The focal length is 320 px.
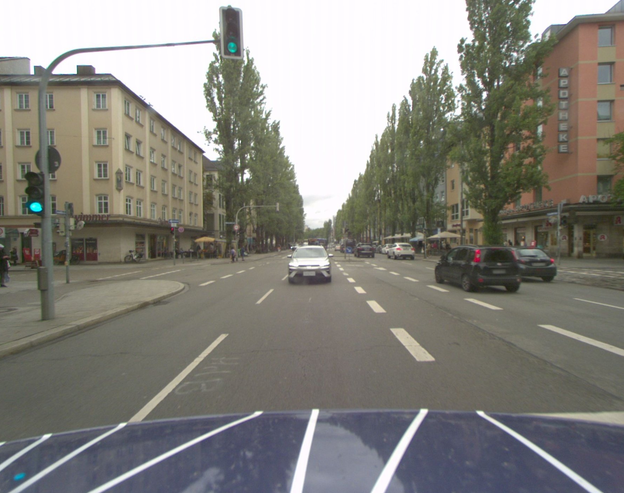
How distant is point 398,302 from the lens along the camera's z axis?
903 cm

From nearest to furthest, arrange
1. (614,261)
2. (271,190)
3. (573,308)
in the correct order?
1. (573,308)
2. (614,261)
3. (271,190)

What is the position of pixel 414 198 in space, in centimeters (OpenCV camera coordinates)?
(1654, -778, 5191)

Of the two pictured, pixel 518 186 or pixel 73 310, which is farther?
pixel 518 186

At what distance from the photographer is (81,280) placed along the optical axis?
1771cm

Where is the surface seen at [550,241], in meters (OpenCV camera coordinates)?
(21.19, -0.47, 28.27)

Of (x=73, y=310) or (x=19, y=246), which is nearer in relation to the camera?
(x=73, y=310)

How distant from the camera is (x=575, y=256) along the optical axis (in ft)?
83.1

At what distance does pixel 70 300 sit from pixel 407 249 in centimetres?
2584

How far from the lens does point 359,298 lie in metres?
9.88

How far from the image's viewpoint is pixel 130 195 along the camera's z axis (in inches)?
1190

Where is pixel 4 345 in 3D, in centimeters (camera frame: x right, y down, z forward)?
(-538, 174, 566)

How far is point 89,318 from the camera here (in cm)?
771

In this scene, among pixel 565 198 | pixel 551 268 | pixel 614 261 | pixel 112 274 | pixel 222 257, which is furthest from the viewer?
pixel 222 257

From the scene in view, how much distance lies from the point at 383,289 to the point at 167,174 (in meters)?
33.9

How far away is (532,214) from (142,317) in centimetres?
3161

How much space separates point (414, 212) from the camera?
167 feet

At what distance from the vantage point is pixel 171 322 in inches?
295

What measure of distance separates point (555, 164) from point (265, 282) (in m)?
27.9

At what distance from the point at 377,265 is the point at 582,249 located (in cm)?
1647

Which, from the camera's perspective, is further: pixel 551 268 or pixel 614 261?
pixel 614 261

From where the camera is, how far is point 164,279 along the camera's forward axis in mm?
16991

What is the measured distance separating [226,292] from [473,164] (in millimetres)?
23318
